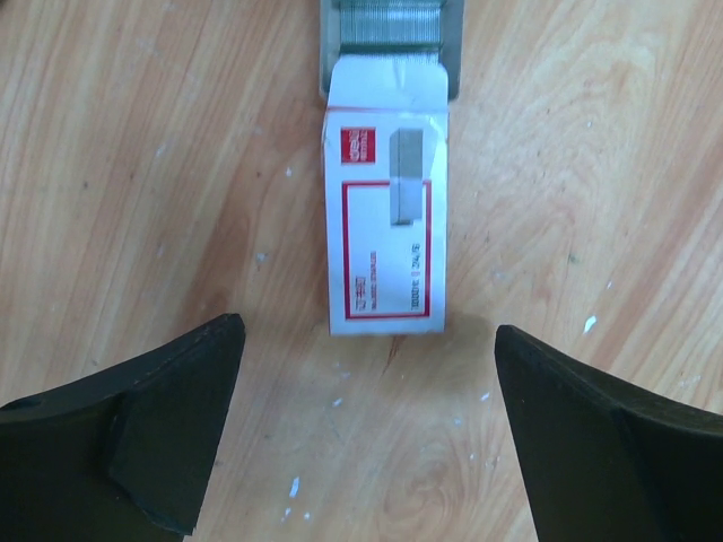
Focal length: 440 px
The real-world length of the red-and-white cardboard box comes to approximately 8.2 centimeters.
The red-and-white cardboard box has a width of 3.6 centimeters.
